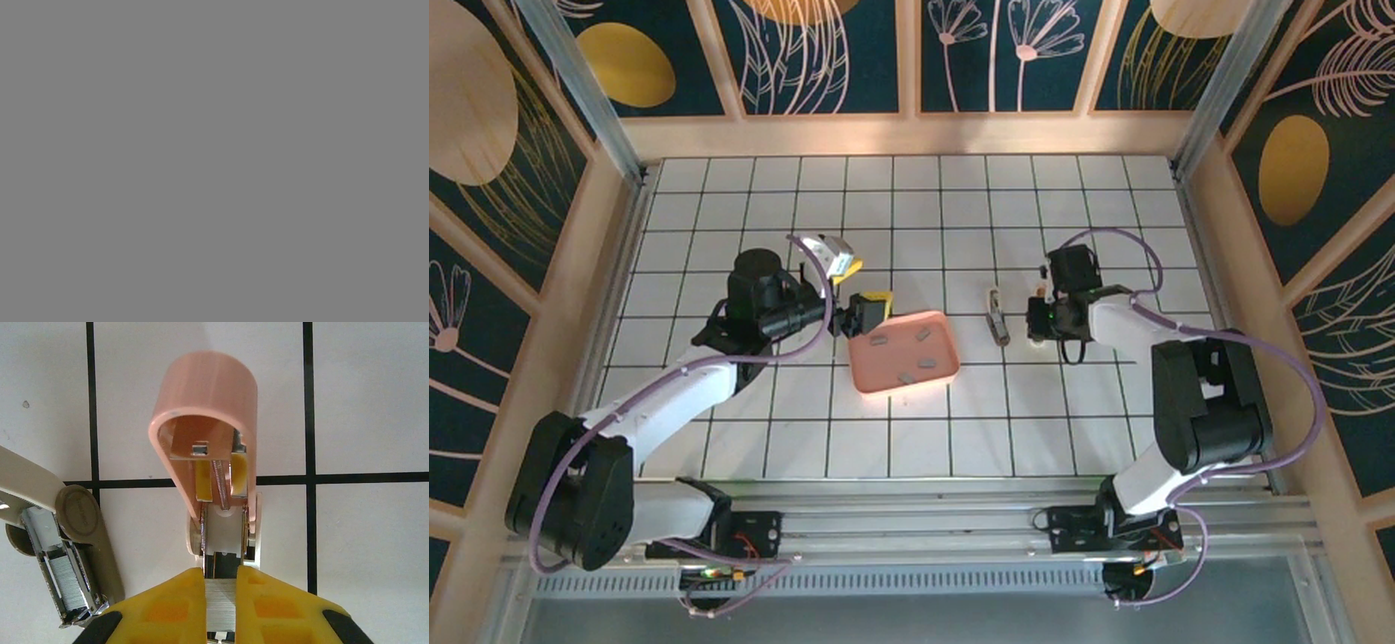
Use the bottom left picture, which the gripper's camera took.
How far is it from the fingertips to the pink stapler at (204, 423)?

Distance is 2.3 in.

